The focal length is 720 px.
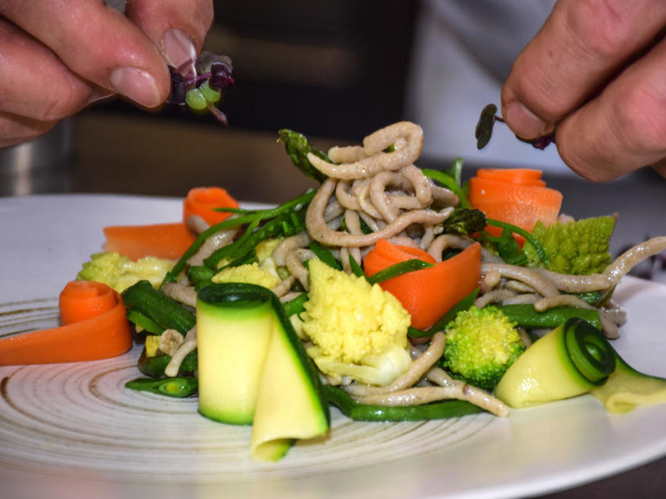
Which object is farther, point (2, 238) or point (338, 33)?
point (338, 33)

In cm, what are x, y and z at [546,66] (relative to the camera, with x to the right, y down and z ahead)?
(48, -41, 161)

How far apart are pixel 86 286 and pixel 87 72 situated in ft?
2.49

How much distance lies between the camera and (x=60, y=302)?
220cm

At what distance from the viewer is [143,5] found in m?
1.97

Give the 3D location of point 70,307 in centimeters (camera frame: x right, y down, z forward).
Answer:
(-79, 17, 215)

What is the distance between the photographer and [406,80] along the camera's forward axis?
694 cm

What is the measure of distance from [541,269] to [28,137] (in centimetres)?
165

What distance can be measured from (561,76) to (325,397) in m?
0.92

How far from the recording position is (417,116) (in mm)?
7247

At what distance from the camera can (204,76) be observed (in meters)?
1.85

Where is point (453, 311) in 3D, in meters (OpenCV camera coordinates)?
(0.34, 0.17, 2.01)

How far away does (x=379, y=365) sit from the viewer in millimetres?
1823

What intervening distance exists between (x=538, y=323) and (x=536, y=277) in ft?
0.54

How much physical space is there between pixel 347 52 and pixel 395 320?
536 cm

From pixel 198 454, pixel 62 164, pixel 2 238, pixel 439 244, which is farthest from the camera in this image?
pixel 62 164

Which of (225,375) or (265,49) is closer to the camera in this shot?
(225,375)

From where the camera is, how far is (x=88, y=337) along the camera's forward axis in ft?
6.70

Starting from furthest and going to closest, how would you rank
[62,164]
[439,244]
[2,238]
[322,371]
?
1. [62,164]
2. [2,238]
3. [439,244]
4. [322,371]

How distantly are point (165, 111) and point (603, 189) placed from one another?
4.39 m

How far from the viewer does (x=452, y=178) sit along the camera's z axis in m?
2.50

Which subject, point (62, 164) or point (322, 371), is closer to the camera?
point (322, 371)

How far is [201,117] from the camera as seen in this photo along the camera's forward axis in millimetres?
7961
